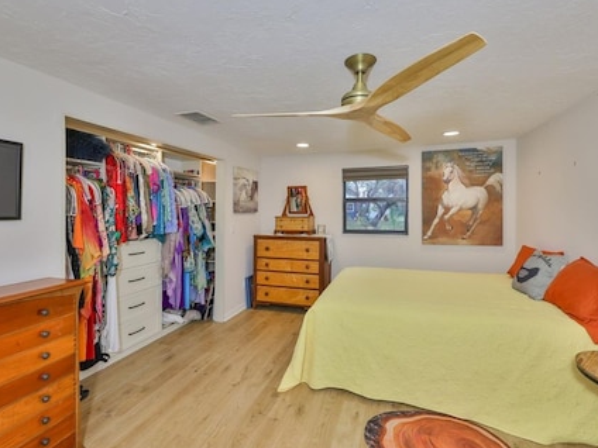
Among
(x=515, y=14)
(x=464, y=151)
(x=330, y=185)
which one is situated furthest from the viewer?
(x=330, y=185)

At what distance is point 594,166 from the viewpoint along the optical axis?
7.04ft

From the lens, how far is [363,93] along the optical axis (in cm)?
154

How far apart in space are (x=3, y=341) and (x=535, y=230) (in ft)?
13.7

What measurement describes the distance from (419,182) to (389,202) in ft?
1.53

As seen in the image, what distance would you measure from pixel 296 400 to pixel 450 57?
234 cm

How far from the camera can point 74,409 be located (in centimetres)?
186

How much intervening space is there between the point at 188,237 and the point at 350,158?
2.40 m

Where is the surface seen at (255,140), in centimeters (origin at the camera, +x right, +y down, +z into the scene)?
(-51, -104, 369)

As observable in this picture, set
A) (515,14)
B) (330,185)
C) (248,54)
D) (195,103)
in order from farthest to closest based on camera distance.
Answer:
(330,185), (195,103), (248,54), (515,14)

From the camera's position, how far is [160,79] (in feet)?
6.29

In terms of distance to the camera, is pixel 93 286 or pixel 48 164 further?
pixel 93 286

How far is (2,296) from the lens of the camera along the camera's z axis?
153 cm

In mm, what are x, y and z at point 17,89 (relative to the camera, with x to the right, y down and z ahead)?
(-1604, -785, 1761)

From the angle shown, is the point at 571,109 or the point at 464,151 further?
the point at 464,151

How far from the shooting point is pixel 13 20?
1319 mm

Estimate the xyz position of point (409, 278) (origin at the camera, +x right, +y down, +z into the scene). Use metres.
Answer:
(1.12, 0.51, 3.15)

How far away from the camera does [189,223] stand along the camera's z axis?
11.9 feet

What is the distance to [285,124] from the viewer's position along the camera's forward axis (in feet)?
9.67

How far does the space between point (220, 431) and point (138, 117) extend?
2.37 meters

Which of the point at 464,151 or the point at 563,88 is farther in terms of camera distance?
the point at 464,151

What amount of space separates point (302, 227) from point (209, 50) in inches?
121

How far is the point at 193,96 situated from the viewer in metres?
2.21
